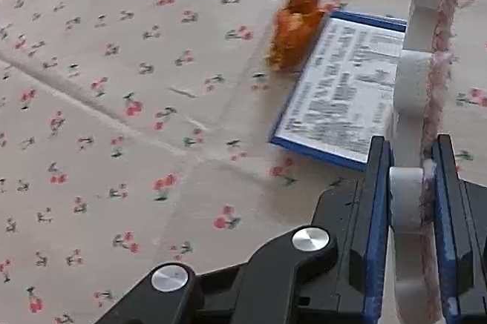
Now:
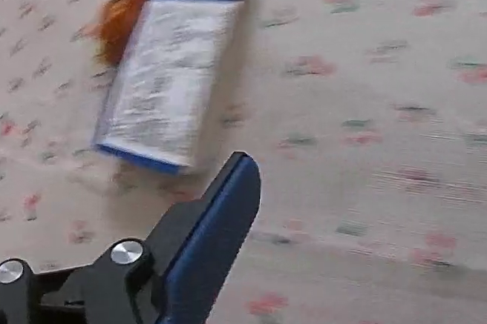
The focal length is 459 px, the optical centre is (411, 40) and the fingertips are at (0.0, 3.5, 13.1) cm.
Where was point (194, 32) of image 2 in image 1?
[377, 54]
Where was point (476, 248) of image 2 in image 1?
out of view
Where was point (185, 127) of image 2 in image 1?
[374, 131]
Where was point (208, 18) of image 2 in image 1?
[390, 44]
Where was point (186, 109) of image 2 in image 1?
[378, 118]
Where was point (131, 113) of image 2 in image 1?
[312, 114]
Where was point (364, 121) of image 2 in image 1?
out of view
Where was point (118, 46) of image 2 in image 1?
[293, 53]
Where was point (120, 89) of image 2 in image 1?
[304, 91]
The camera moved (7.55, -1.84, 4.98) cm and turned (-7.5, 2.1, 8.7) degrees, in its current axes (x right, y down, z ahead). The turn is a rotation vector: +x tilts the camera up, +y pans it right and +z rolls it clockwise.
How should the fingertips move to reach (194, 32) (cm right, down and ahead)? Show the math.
Same point in image 1: (377, 54)
Lens distortion: too large to triangulate
Depth ≈ 19.9 cm
Right of the camera ≈ -10.2 cm
Down from the camera ≈ -0.4 cm
From the fingertips = (right, down, depth) - fingertips = (-10.2, -0.4, 19.9) - (0.0, 3.5, 13.1) = (-10.2, -3.9, 6.8) cm
Between the fingers? no
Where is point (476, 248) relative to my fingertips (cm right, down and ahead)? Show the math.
Same point in image 1: out of view, so can't triangulate
Depth ≈ 16.5 cm
Right of the camera ≈ 2.5 cm
Down from the camera ≈ 8.2 cm
From the fingertips = (right, down, depth) - fingertips = (2.5, 8.2, 16.5) - (0.0, 3.5, 13.1) = (2.5, 4.7, 3.4) cm
Between the fingers? no
